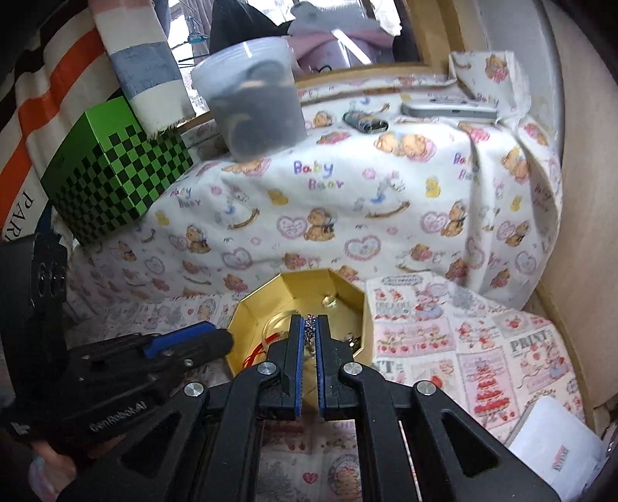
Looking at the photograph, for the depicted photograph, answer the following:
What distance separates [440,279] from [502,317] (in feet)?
0.272

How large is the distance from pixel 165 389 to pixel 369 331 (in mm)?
136

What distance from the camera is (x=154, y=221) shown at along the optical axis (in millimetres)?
218

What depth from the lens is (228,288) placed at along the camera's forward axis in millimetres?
284

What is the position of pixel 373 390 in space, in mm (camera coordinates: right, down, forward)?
(20, 40, 64)

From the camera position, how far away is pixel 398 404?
6.2 centimetres

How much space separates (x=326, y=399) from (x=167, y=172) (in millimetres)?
283

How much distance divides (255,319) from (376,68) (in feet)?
1.126

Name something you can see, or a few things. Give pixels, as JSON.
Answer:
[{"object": "silvery chain", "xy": [309, 324]}]

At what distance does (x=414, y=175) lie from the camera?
16.4 centimetres

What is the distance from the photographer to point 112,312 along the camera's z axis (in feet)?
1.064

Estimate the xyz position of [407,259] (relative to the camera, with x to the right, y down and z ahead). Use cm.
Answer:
(10.1, -0.1, 23.0)

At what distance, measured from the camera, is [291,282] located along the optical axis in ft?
0.770

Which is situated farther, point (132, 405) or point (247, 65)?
point (247, 65)

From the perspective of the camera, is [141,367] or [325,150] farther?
[325,150]

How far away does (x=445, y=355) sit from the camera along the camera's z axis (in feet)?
0.534

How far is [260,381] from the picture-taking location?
0.225 ft

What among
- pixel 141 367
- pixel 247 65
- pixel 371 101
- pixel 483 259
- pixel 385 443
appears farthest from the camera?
pixel 371 101
